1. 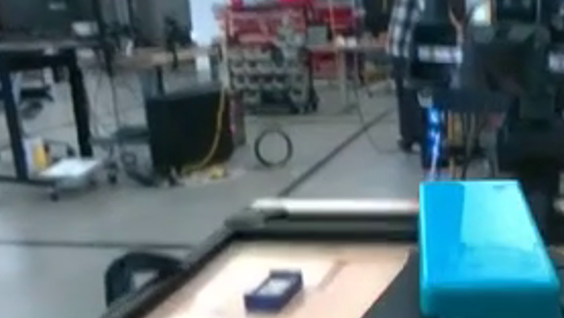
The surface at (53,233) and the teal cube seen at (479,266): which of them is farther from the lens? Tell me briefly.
The surface at (53,233), it's more distant.
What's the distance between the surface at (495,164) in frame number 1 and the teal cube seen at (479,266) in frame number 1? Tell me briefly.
About 0.67 m.
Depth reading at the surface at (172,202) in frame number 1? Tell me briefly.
About 4.03 m.
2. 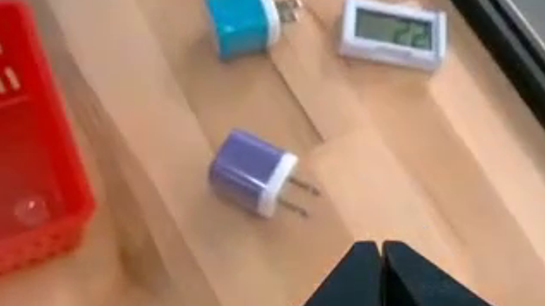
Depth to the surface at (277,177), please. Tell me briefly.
The depth is 0.27 m.
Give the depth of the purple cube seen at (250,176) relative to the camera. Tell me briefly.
Roughly 0.27 m.
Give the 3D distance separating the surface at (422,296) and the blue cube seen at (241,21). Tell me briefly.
Estimated: 0.25 m.
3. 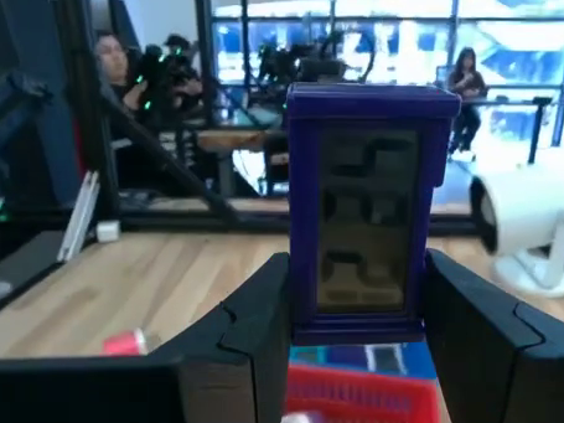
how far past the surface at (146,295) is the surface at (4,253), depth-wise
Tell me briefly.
That's about 0.14 m.
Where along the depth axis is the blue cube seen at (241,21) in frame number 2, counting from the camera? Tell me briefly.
Close to 0.30 m.
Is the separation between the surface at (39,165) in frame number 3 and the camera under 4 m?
Yes
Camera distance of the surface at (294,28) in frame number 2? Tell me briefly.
About 0.34 m from the camera.
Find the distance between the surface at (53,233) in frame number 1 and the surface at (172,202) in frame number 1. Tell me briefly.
roughly 0.64 m
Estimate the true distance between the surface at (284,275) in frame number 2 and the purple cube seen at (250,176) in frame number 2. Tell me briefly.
Looks like 0.05 m.
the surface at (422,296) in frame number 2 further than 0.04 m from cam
Yes
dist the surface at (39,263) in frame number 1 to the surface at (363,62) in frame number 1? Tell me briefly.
It's about 3.05 m.
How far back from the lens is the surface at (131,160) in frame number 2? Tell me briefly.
Around 0.29 m.
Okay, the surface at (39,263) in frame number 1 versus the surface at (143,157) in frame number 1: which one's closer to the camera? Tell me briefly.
That's the surface at (39,263) in frame number 1.
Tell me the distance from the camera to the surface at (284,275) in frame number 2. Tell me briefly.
Maybe 0.27 m.
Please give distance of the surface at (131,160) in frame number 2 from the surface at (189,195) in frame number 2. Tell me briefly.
Approximately 0.03 m.
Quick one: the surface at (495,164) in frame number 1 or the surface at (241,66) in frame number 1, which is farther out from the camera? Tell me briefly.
Probably the surface at (241,66) in frame number 1.
